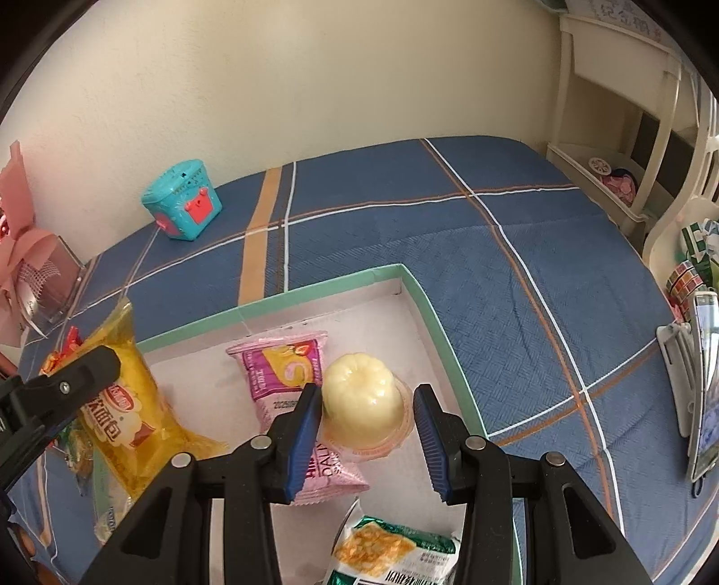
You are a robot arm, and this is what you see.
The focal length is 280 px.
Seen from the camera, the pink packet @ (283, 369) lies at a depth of 14 centimeters.
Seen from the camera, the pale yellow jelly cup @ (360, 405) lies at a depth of 10 centimeters.
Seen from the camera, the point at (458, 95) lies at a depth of 31 centimeters.
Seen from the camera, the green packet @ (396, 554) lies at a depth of 9 centimeters.
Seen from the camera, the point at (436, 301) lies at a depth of 20 centimeters.
